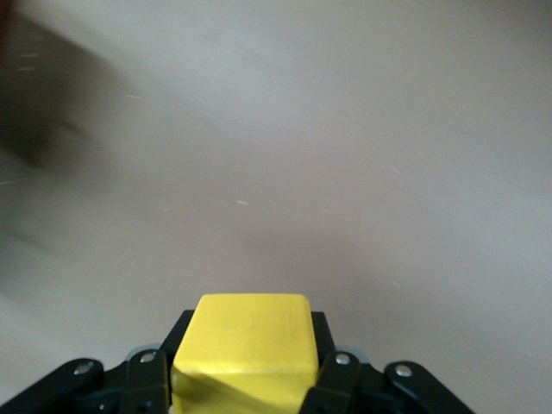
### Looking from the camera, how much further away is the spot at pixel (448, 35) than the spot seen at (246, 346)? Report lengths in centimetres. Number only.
25.4

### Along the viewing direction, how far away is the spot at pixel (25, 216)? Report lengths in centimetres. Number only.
45.1

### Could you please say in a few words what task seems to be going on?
No clear task is visible

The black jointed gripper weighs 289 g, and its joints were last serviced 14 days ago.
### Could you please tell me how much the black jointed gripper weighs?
289 g

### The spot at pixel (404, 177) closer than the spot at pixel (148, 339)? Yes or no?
Yes

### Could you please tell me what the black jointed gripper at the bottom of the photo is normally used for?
It is used for grasping and holding objects.

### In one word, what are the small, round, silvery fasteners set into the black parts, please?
Screws

